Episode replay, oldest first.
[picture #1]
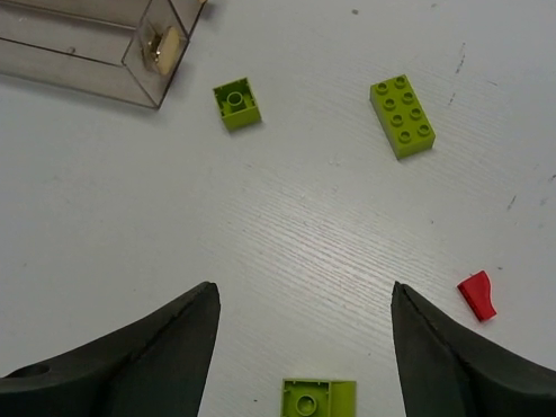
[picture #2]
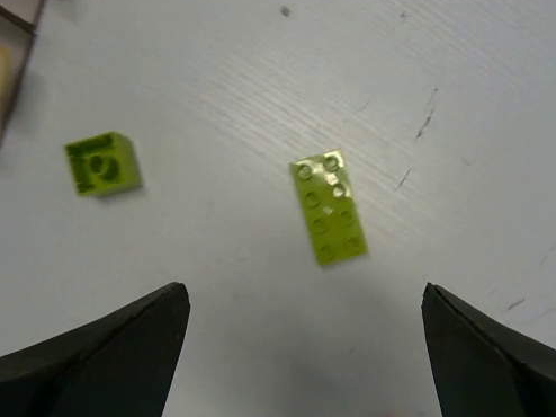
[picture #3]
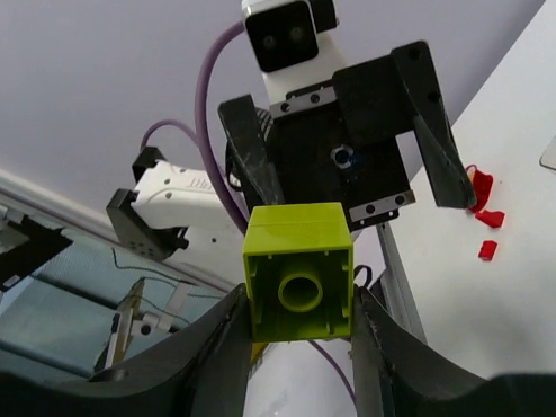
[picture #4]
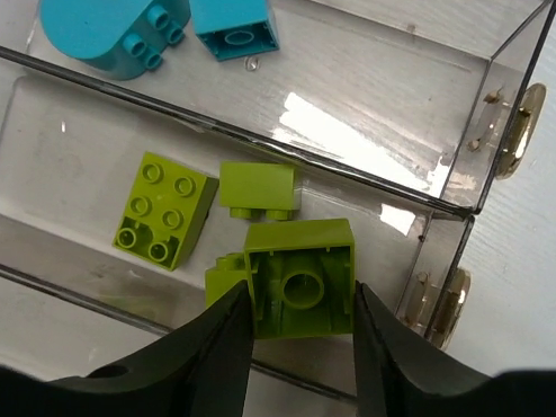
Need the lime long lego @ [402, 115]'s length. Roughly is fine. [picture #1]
Around 7 centimeters, longest side.

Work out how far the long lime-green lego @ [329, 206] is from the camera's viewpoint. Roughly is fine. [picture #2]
It's roughly 26 centimeters from the lens.

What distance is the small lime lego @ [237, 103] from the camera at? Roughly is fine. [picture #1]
About 37 centimeters from the camera.

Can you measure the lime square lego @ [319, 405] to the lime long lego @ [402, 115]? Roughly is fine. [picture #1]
It's about 23 centimeters.

